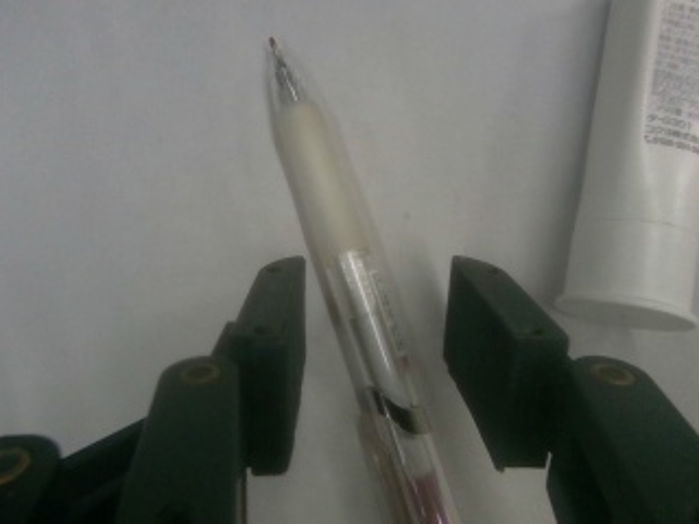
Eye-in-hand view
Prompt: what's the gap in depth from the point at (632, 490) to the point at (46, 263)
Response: About 0.063 meters.

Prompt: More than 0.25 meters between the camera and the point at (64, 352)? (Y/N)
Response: N.

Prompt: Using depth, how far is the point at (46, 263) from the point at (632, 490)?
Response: About 0.124 meters.

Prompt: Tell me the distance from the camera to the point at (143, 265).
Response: About 0.114 meters.

